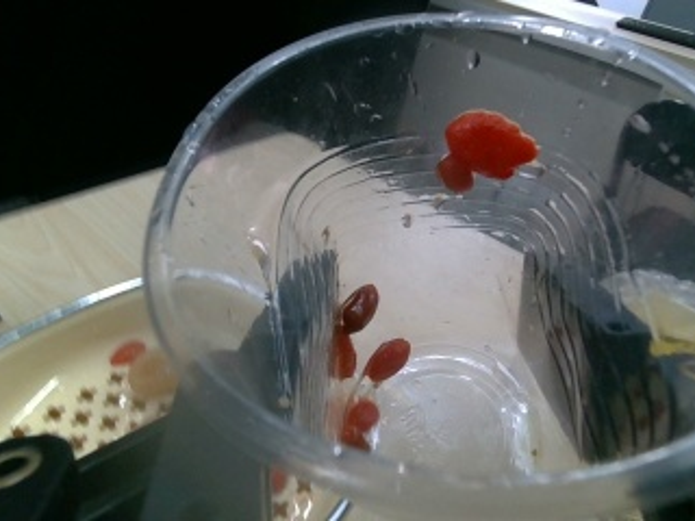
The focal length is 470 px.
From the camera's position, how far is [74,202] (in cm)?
49.2

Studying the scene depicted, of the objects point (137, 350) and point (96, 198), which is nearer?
point (137, 350)

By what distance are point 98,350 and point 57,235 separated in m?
0.28

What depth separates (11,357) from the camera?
0.20 m

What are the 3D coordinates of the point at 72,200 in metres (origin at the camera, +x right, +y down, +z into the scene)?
(-0.275, -0.060, 0.497)

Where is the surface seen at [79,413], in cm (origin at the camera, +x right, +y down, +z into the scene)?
(-11.1, 6.4, 20.5)

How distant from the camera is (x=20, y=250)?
429mm

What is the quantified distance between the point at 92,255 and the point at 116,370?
0.25 meters

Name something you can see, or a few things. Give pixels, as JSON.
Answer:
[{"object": "clear cup", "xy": [491, 283]}]

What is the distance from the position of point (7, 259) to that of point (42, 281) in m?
0.04

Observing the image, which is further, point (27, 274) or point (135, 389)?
point (27, 274)

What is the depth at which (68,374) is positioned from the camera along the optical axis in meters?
0.21

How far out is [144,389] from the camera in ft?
0.70

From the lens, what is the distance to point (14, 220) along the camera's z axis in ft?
1.51

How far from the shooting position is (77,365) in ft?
0.71

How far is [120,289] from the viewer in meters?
0.23

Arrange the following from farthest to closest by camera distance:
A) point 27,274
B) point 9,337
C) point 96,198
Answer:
point 96,198 > point 27,274 > point 9,337
